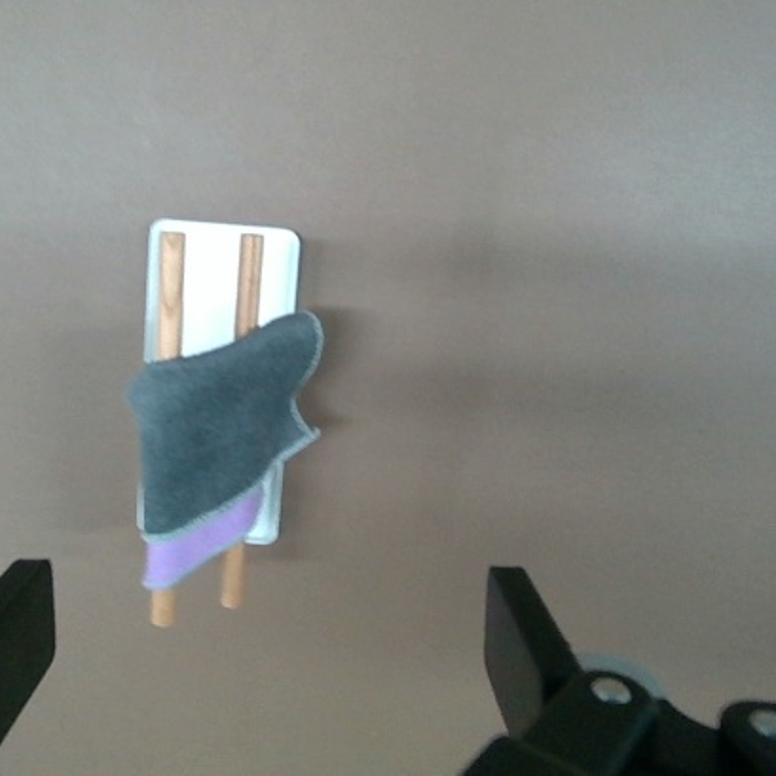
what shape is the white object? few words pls rectangle with rounded corners
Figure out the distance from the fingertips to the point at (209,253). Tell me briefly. roughly 38.6 cm
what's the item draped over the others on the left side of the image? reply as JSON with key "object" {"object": "cloth"}
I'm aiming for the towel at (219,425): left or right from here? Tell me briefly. The towel at (219,425)? left.
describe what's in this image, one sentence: A dark grey and a purple piece of cloth lie over two wooden sticks and a white rectangular object on a plain brownish surface, with black gripper parts at the bottom edges.
